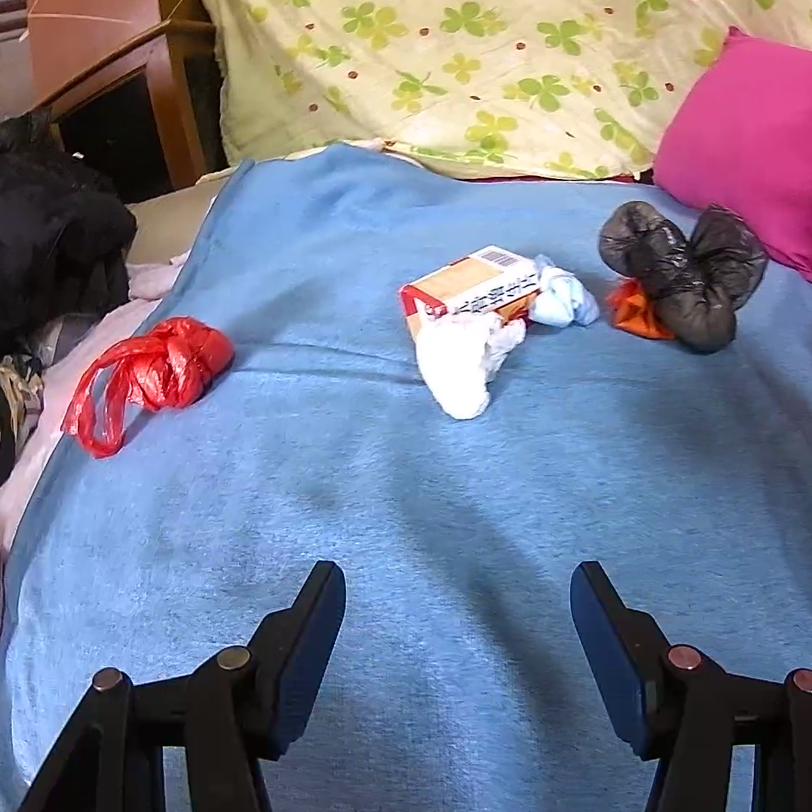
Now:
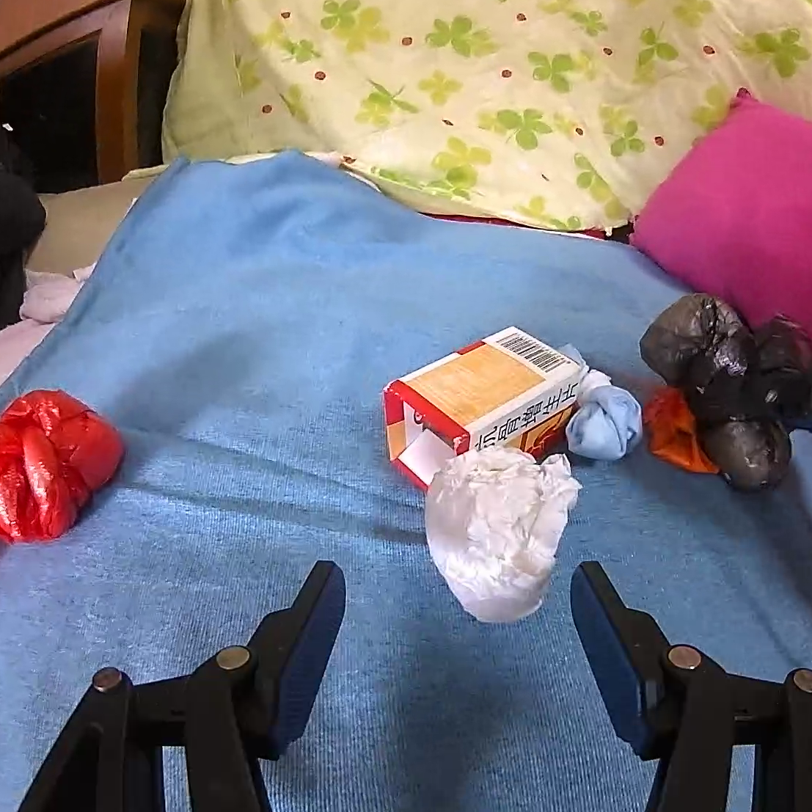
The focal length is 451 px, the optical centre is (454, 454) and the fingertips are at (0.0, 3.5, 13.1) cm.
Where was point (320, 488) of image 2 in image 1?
[364, 360]
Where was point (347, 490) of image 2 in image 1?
[382, 360]
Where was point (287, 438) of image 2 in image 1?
[344, 335]
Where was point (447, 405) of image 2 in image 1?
[435, 292]
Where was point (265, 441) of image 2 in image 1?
[328, 338]
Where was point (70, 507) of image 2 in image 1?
[198, 383]
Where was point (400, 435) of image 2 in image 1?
[417, 323]
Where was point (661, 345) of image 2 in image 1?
[608, 248]
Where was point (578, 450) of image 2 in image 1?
[534, 318]
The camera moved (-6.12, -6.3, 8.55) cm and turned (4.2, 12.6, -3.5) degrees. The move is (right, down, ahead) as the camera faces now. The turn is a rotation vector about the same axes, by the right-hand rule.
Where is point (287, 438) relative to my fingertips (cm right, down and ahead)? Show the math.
In image 1: (344, 335)
Lens distortion: too large to triangulate
Depth ≈ 20.7 cm
Right of the camera ≈ -8.1 cm
Down from the camera ≈ -0.8 cm
Offset = (right, down, depth) - fingertips = (-8.1, -0.8, 20.7) - (0.0, 3.5, 13.1) = (-8.1, -4.3, 7.6) cm
Between the fingers? no
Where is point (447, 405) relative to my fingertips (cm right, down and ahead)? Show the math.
In image 1: (435, 292)
Lens distortion: small
Without the rotation = (435, 292) rotated by (-4.2, -12.6, 3.5) degrees = (344, 320)
Parallax in x = 344 - 447 = -103 px
Pixels from centre = 344 - 454 = -110 px
Depth = (focal length × move right - pixels from centre × move ahead) / parallax = (451 × (-6.12) - (-110) × 8.55) / (-103) = (-2760.12 - (-940.5)) / (-103) = -1819.62 / (-103) = 17.7 cm
Right of the camera = (x - centre x) × depth / focal length = (447 - 454) × 17.7 / 451 = -0.3 cm
Down from the camera = (y - centre y) × depth / focal length = (405 - 454) × 17.7 / 451 = -1.9 cm
Offset = (right, down, depth) - fingertips = (-0.3, -1.9, 17.7) - (0.0, 3.5, 13.1) = (-0.3, -5.4, 4.6) cm
Between the fingers? no
